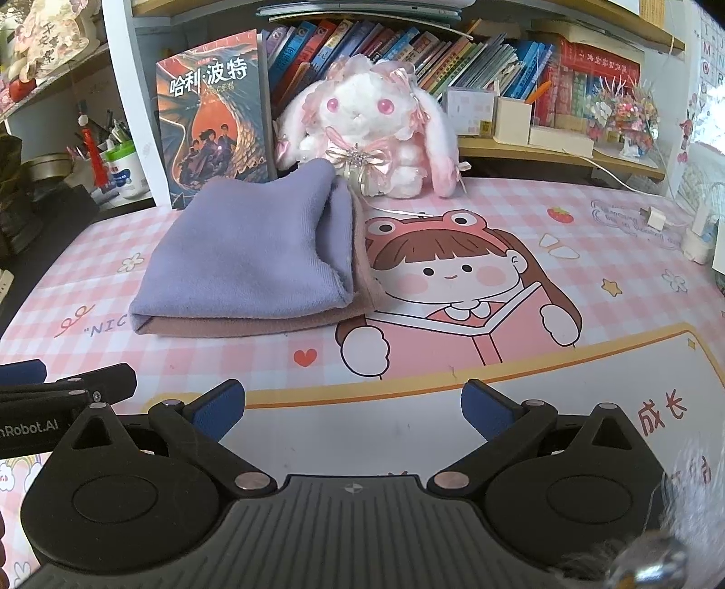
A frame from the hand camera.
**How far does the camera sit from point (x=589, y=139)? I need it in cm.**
41.2 centimetres.

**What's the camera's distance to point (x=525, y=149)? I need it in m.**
0.436 metres.

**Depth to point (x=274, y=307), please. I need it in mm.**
211 millimetres.

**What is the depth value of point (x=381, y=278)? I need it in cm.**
29.2 centimetres.

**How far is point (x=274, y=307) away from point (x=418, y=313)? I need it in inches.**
4.4 inches.

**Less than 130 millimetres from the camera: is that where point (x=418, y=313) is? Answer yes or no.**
No.

